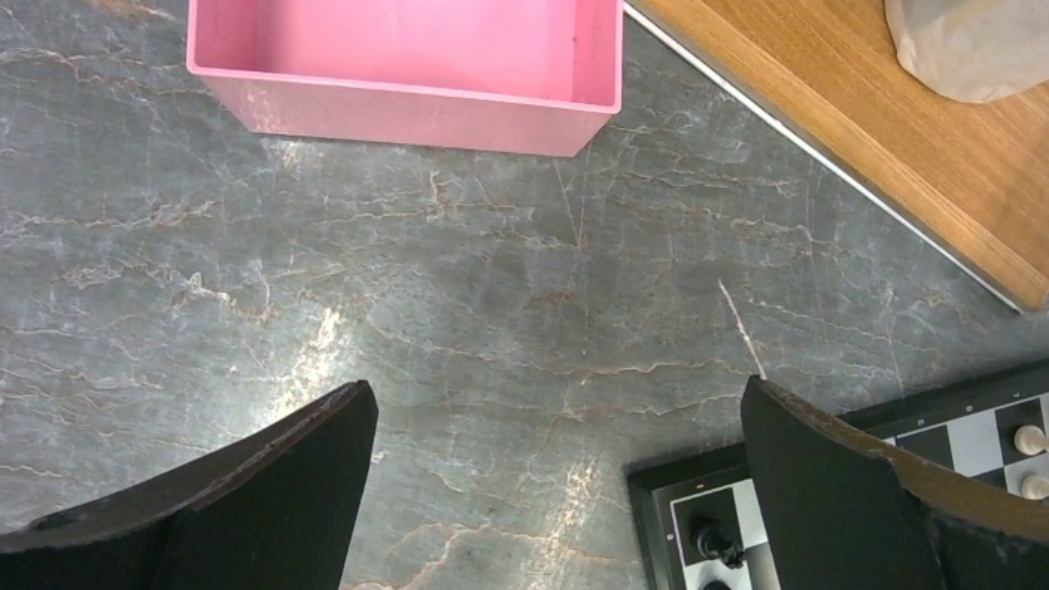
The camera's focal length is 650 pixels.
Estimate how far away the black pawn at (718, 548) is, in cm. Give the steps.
True size: about 2.9 cm
Edges: (694, 522), (737, 568)
Apparent size = sqrt((737 - 694)^2 + (568 - 522)^2) = 63 px
Distance from the camera = focal length * true size / apparent size = 650 * 2.9 / 63 = 29.9 cm
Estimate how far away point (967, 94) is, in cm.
33.6
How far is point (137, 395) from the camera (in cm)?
27.1
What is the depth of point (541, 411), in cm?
30.9
